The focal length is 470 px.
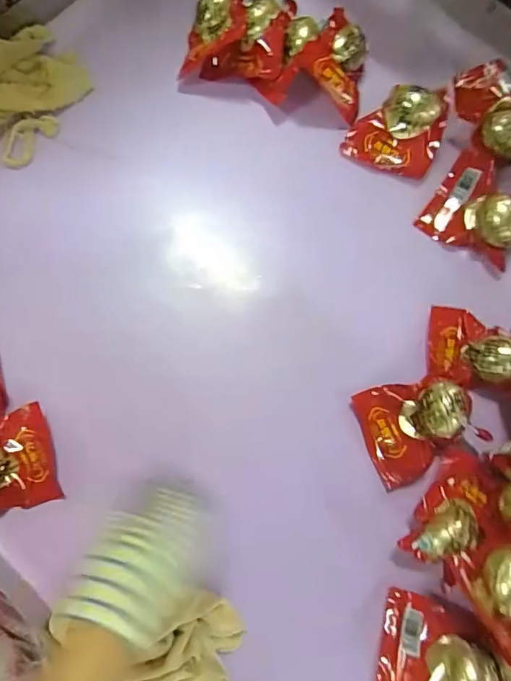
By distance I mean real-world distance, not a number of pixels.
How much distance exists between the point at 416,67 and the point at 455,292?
1.086 feet

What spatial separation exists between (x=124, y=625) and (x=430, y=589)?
11.34 inches

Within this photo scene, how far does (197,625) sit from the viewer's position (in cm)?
41.1

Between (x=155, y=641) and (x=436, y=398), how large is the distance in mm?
336

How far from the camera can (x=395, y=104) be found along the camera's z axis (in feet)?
1.755

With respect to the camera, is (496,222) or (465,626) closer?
(465,626)

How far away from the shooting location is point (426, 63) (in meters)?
0.636

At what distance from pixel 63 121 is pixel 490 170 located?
0.474 metres

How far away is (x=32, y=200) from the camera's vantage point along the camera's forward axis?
1.809ft

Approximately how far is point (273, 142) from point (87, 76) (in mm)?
230

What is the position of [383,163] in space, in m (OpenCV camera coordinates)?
(0.142, -0.197, 0.547)

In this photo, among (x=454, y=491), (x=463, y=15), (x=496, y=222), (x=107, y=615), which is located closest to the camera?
(x=107, y=615)

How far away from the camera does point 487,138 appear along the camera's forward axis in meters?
0.540

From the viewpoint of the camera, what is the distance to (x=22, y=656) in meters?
0.381

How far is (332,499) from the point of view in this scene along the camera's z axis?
1.641 ft

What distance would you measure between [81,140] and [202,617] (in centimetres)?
53.0

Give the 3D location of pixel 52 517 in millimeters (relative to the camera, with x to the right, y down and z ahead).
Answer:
(-209, 182, 459)

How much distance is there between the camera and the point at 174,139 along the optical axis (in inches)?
22.10

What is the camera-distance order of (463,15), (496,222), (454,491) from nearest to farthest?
1. (454,491)
2. (496,222)
3. (463,15)

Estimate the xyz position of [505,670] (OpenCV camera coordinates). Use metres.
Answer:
(0.209, 0.278, 0.390)

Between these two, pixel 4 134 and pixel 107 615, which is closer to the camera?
pixel 107 615

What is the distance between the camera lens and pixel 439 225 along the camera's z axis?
1.728 feet

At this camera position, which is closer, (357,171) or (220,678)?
(220,678)
